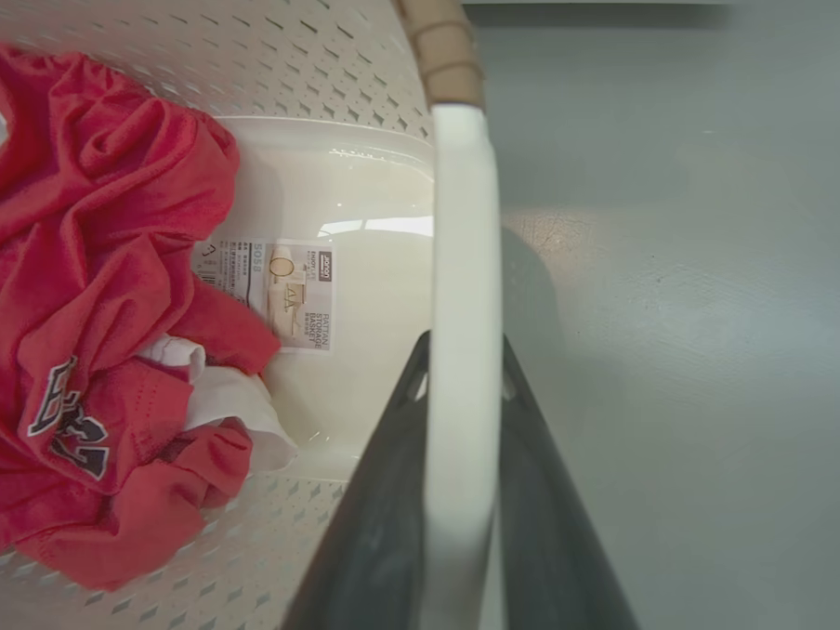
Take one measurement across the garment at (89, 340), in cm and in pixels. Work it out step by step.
Real size ≈ 20.8 cm
Opposite edges: (89, 59), (89, 586)
Apparent size = 586 - 59 = 527 px
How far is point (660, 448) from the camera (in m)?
0.210
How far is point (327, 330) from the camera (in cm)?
24.2
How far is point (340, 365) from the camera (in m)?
0.243
